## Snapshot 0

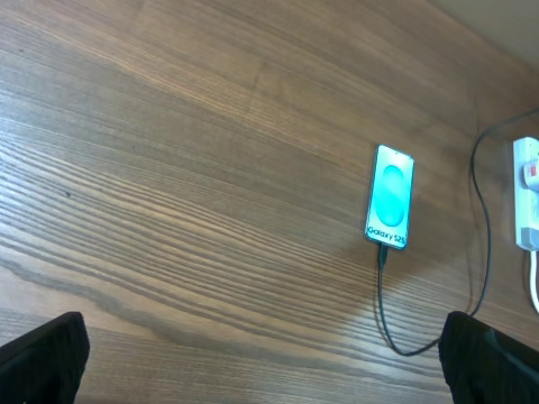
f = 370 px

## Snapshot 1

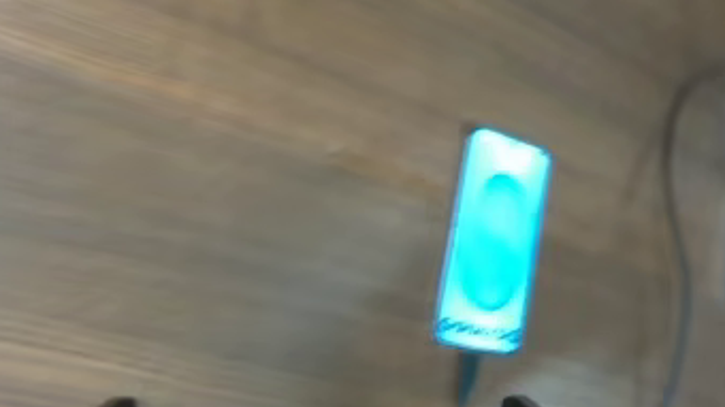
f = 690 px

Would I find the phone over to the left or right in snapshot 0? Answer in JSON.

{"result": "right"}

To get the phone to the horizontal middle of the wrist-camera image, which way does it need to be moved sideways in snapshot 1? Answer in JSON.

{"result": "left"}

